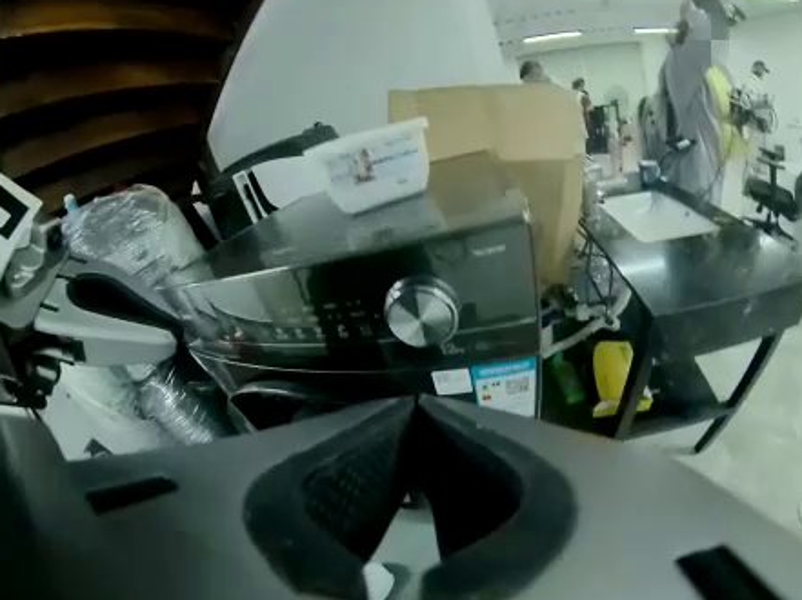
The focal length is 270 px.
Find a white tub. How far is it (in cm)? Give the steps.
Position in the image: (373, 162)
Opposite edges: (325, 183), (426, 151)
Apparent span = sqrt((426 - 325)^2 + (183 - 151)^2) = 106 px
True span ≈ 13.8 cm
Distance = focal length * true span / apparent span = 270 * 13.8 / 106 = 35.2 cm
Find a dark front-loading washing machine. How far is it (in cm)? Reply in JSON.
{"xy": [384, 279], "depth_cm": 23.2}
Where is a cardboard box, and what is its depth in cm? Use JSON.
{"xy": [501, 140], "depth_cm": 67.9}
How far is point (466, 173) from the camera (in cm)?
42.0
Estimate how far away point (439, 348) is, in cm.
25.5
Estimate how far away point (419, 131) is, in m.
0.331
